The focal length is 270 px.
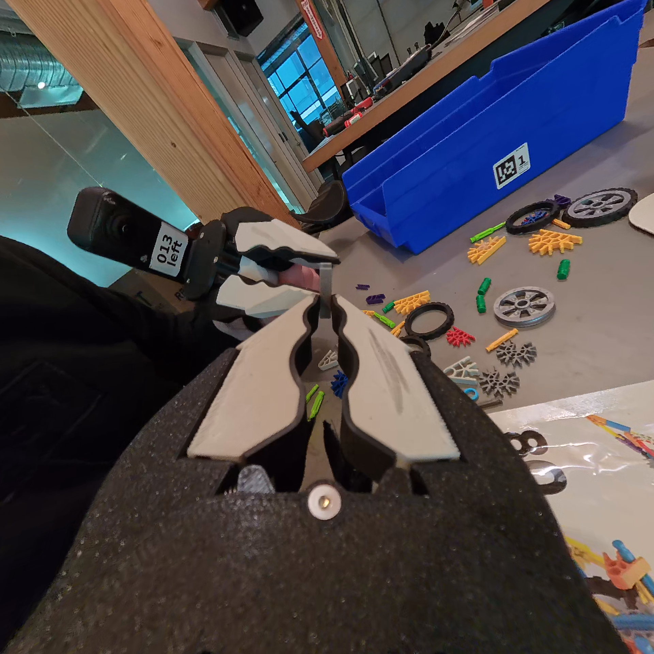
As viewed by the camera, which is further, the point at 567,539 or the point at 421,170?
the point at 421,170

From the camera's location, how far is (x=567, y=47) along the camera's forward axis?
0.317m

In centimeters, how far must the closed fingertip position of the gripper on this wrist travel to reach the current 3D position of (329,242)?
46.7

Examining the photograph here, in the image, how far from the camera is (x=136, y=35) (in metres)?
0.542

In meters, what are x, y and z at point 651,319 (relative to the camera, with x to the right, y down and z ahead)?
(0.189, -0.004, 0.160)

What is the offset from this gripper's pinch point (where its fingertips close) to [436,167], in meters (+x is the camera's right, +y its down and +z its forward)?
(0.116, -0.155, 0.139)

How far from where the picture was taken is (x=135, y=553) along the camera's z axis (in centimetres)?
4.5

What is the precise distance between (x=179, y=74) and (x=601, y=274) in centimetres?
85.5

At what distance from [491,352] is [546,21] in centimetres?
74.8

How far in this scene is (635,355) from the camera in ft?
0.498

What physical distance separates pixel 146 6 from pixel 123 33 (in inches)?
5.58

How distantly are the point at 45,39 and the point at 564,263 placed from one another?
97.1cm

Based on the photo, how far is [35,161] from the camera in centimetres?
163.6

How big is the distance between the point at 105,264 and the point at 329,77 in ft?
16.685

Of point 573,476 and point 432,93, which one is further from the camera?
point 432,93

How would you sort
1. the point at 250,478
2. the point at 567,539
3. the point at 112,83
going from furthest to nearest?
the point at 112,83 > the point at 567,539 > the point at 250,478

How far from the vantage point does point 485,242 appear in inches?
11.18

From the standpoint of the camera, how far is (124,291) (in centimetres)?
226.0

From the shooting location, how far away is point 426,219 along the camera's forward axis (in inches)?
12.75

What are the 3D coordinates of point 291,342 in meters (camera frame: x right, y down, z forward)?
(-0.013, 0.006, 0.100)

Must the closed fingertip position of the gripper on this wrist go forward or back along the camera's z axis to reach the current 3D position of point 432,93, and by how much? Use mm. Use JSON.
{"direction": "forward", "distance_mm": 453}

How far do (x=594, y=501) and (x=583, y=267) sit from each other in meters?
0.169

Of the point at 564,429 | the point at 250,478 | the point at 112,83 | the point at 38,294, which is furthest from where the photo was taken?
the point at 112,83

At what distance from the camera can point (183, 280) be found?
25.1 centimetres

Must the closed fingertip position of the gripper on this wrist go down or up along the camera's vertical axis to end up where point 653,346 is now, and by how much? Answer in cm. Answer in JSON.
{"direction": "down", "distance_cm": 2.6}

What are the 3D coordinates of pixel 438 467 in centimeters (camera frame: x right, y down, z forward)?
(2.5, 3.1, 6.2)

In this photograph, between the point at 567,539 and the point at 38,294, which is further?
the point at 38,294
